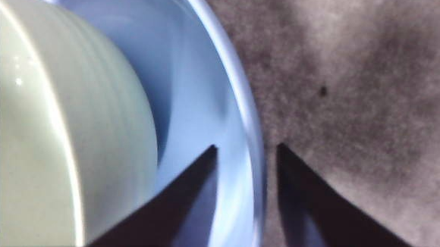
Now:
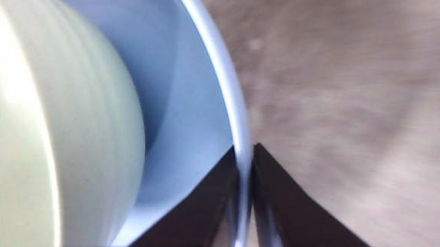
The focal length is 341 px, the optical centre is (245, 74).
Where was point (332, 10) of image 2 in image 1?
out of view
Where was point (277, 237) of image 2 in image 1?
on the gripper
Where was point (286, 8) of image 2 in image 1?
out of view
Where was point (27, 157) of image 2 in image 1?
out of view
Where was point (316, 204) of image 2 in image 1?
on the gripper
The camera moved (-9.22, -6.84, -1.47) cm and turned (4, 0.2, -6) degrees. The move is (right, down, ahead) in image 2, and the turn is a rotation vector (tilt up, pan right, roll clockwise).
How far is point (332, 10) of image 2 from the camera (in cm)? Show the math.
Same point in image 1: out of view, so can't triangulate
Depth by eye ≈ 17.6 cm
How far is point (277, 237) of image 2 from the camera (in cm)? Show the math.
Same point in image 1: it moves with the camera, so can't triangulate
Depth by eye ≈ 7.8 cm
